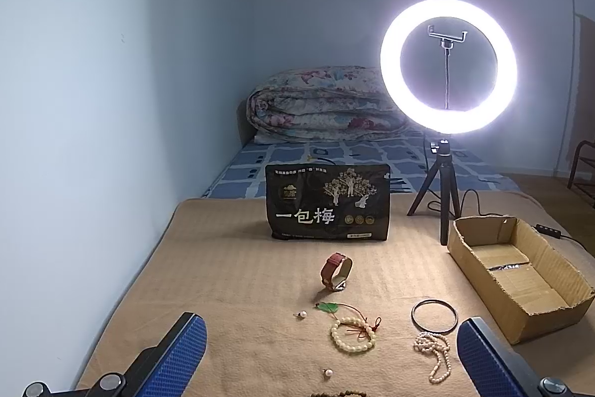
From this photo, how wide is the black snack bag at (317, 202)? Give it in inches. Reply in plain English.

The true width of the black snack bag at (317, 202) is 5.6 in.

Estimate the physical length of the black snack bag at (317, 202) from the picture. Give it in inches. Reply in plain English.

The longest visible dimension of the black snack bag at (317, 202) is 9.3 in.

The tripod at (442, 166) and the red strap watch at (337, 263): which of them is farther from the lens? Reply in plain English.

Between the tripod at (442, 166) and the red strap watch at (337, 263), the greater distance from the camera belongs to the tripod.

